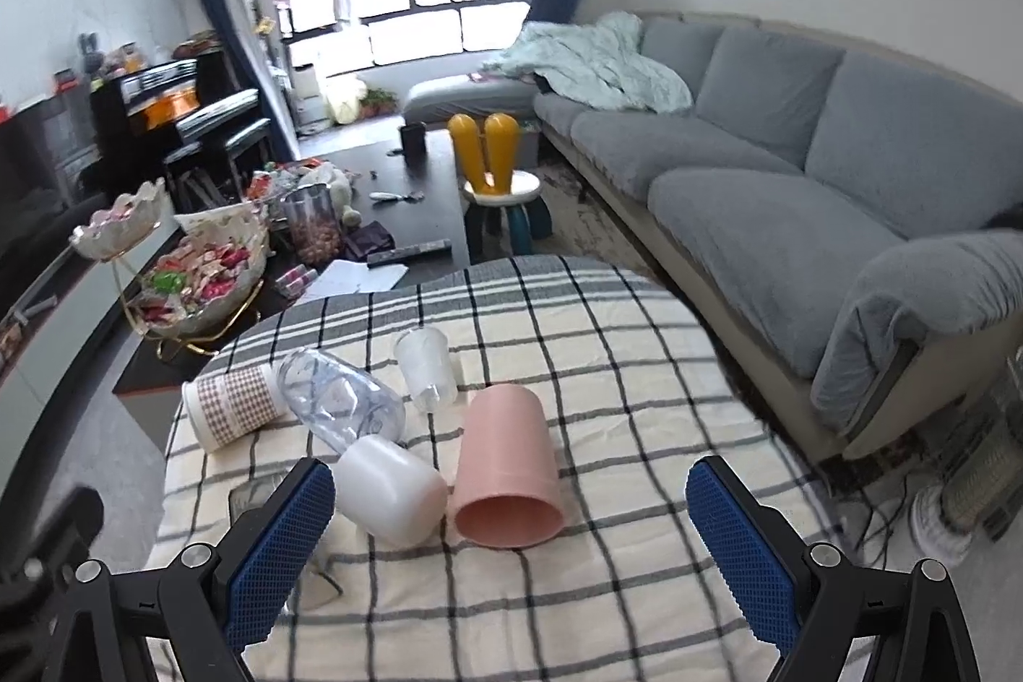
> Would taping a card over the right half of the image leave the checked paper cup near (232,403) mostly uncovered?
yes
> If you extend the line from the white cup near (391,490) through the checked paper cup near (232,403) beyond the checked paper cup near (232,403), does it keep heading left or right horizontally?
left
